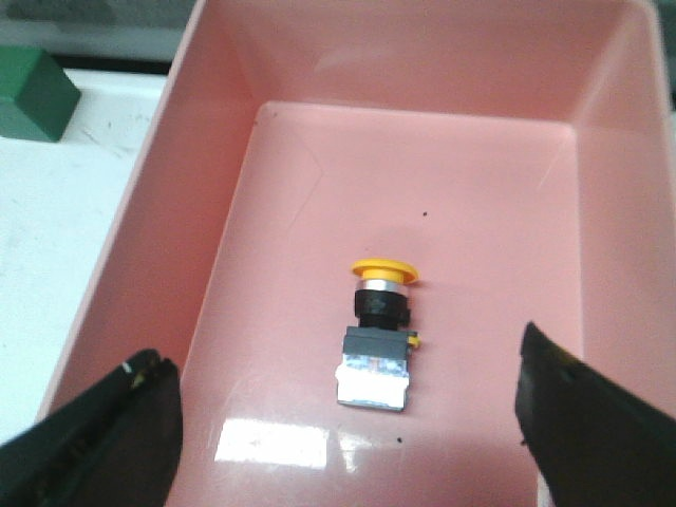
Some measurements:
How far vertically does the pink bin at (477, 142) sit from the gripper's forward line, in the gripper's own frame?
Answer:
Up by 1.0 cm.
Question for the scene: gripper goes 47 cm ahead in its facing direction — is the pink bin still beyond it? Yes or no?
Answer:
No.
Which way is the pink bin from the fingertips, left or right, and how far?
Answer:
Right by 9.1 cm.
